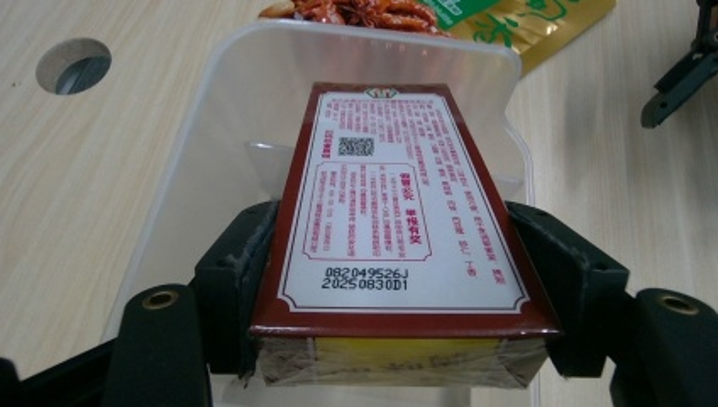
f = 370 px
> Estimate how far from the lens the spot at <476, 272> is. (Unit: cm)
7.8 cm
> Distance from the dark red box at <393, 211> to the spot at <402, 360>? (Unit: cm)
3.5 cm
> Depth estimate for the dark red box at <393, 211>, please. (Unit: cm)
9.2 cm
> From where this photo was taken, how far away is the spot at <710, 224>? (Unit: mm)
222 mm
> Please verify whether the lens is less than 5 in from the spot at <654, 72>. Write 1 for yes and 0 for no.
0
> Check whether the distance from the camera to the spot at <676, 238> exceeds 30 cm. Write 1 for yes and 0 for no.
0
